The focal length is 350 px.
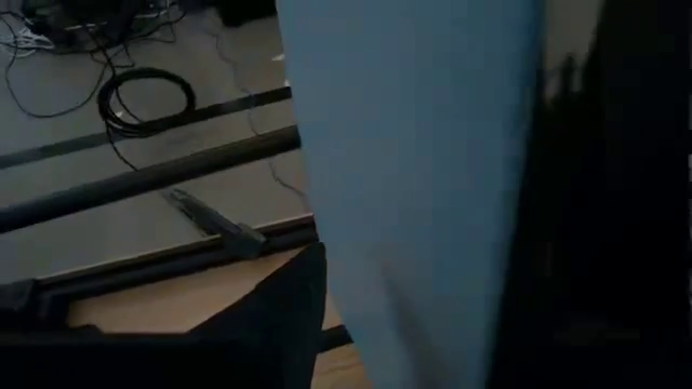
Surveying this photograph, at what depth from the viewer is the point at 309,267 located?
0.085m

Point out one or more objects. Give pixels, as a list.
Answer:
- thin pale-blue book (416, 184)

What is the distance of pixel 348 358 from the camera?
0.825ft

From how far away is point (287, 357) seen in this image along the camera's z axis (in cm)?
6.3

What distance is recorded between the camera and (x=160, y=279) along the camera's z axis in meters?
0.307

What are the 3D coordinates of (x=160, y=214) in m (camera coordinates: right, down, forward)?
(-0.635, 0.057, 1.176)

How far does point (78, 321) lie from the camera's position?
29.0 centimetres

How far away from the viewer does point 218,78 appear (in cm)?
151.1

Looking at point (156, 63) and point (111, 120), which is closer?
point (111, 120)

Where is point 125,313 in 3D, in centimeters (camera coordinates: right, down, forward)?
(-18.9, 9.9, 29.4)

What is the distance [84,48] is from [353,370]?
6.852 feet

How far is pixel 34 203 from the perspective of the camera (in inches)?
6.18

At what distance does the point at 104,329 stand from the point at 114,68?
1714 millimetres

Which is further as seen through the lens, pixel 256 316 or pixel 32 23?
pixel 32 23

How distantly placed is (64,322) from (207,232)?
0.133 metres

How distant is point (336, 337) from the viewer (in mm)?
227

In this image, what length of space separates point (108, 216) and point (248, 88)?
718 mm

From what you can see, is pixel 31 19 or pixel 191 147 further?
pixel 31 19
